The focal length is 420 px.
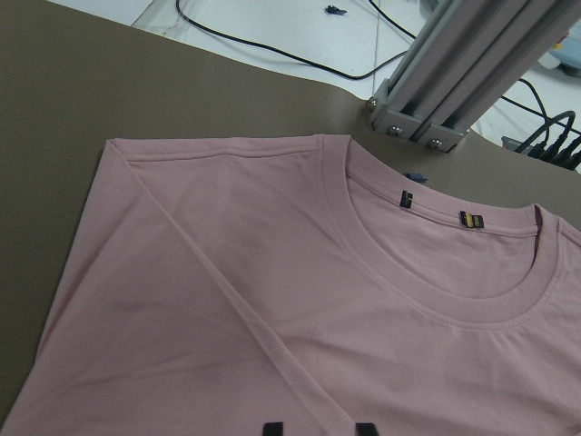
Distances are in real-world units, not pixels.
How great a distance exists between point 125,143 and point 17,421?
154 mm

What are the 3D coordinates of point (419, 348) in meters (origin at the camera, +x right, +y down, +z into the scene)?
(0.076, 0.075, 0.248)

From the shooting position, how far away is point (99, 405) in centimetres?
19.3

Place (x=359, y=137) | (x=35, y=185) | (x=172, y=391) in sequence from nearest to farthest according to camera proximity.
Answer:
(x=172, y=391) < (x=35, y=185) < (x=359, y=137)

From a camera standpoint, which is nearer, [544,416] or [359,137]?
[544,416]

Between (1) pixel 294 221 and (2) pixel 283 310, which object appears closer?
(2) pixel 283 310

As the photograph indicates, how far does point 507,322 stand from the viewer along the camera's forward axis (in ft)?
0.90

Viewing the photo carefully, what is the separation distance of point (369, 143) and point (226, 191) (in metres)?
0.12

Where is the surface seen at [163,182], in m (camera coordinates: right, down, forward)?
(-0.076, -0.023, 0.252)

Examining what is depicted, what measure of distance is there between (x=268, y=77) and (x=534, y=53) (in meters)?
0.17

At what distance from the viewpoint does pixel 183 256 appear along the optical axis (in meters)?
0.23

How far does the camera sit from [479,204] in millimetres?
312

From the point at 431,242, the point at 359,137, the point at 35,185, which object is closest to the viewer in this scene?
the point at 35,185

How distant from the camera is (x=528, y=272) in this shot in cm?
29.6

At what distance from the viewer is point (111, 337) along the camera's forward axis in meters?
0.21

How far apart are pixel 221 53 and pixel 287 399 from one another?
1.208 ft

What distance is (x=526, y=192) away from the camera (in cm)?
33.2

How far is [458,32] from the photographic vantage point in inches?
9.47

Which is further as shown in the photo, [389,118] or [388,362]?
[389,118]

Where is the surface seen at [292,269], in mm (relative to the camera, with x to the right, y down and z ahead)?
(1, 29, 249)

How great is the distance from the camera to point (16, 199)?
225mm

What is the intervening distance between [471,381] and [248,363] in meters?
0.13

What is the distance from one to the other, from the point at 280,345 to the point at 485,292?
14.5 cm
